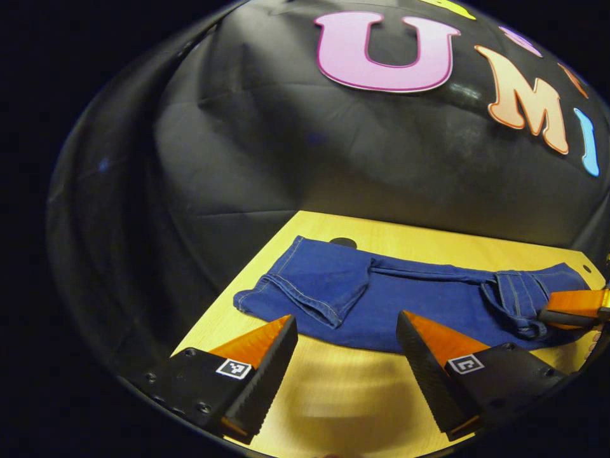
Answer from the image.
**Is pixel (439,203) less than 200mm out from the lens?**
No

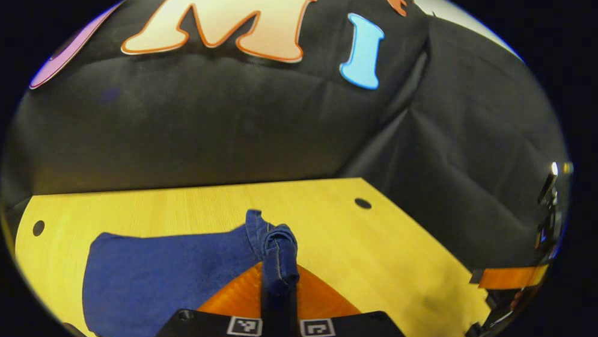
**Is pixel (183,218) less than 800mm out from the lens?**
Yes

